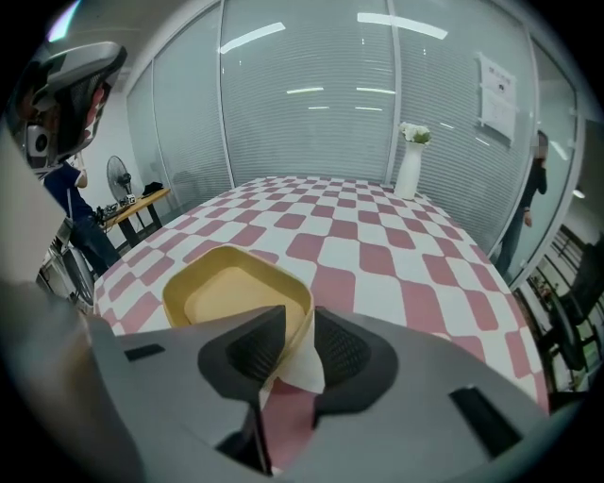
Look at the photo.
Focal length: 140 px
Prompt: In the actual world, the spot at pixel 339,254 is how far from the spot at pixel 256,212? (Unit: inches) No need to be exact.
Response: Around 11 inches.

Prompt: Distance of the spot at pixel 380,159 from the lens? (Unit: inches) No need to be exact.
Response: 26 inches.

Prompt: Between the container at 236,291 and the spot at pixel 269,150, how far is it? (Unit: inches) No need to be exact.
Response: It's about 36 inches.

